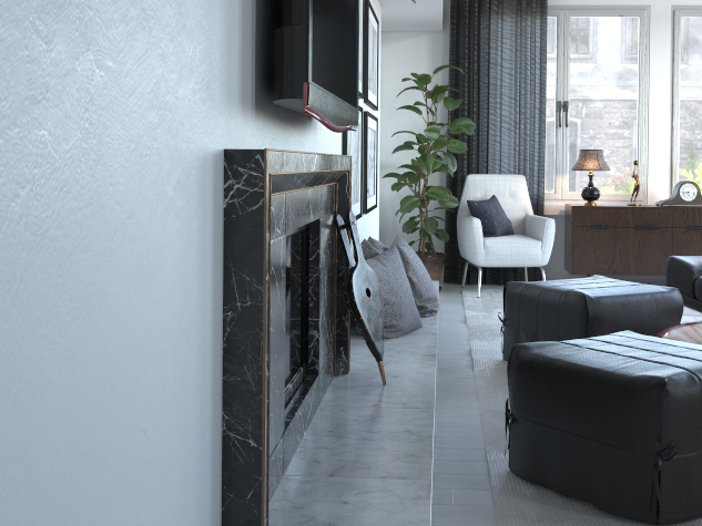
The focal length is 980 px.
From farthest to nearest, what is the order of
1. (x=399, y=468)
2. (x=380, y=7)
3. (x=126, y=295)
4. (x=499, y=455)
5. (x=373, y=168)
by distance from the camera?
(x=380, y=7)
(x=373, y=168)
(x=499, y=455)
(x=399, y=468)
(x=126, y=295)

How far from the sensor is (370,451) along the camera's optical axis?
2576 mm

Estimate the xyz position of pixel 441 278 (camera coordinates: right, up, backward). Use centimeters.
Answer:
(69, -11, -743)

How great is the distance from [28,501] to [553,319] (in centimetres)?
331

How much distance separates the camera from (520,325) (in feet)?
14.1

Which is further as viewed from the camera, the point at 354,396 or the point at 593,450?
the point at 354,396

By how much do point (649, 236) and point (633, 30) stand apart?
62.4 inches

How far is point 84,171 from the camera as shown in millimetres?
1114

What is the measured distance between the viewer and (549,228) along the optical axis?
6569 mm

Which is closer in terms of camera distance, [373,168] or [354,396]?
[354,396]

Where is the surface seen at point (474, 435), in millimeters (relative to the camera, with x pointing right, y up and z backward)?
(407, -567, -3282)

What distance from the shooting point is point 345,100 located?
111 inches

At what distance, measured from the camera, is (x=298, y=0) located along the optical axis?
203 centimetres

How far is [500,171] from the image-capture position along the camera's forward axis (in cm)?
718

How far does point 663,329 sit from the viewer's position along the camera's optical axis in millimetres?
4141

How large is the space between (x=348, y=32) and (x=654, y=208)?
4.43 metres

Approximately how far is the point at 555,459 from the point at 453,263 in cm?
467

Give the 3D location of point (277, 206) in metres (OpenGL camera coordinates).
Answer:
(-0.16, 0.13, -2.21)

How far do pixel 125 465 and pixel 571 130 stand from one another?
20.9 ft

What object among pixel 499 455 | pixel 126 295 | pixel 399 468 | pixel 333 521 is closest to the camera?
pixel 126 295

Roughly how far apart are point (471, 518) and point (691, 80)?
548cm

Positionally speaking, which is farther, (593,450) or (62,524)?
(593,450)

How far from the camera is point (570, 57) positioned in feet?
23.6
